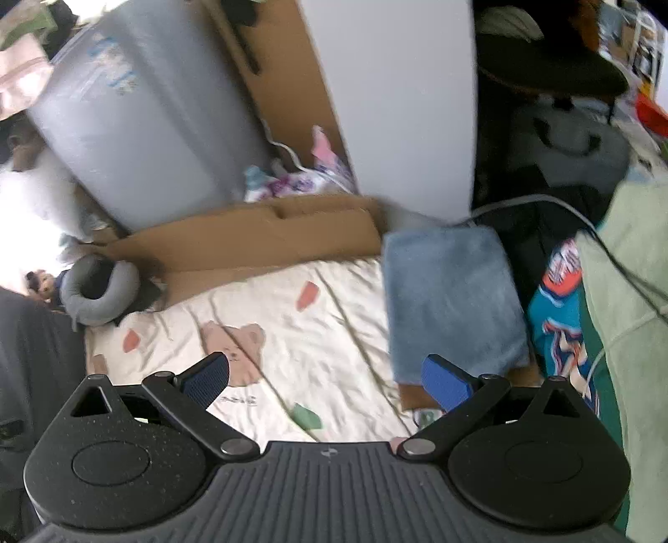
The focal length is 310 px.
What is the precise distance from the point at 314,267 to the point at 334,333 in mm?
198

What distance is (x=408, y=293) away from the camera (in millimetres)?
558

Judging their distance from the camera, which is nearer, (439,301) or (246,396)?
(439,301)

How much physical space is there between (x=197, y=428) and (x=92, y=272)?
1130 millimetres

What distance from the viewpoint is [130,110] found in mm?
493

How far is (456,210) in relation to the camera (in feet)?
2.19

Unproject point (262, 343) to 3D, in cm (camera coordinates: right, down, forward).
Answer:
(-17.9, 14.8, 76.1)

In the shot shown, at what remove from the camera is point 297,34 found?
0.56 m

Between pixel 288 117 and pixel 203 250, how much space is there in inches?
18.11

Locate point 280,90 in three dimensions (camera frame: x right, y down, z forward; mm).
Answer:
(-140, -520, 702)

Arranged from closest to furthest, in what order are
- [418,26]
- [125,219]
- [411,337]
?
[418,26] < [411,337] < [125,219]

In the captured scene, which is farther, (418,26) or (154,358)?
(154,358)

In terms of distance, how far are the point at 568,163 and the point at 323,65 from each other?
26.41 inches

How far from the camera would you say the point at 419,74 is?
40.1 centimetres

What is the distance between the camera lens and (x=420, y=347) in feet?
1.70

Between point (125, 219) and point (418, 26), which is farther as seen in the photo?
point (125, 219)

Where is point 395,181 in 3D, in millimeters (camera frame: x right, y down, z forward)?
(129, -215, 607)

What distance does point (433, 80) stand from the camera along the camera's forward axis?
0.41m

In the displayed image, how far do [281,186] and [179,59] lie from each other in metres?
0.42

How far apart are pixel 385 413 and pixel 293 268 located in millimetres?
458

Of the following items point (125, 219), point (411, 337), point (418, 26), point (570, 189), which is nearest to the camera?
point (418, 26)

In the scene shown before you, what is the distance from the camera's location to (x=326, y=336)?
728mm

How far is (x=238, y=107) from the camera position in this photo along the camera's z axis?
0.74 metres
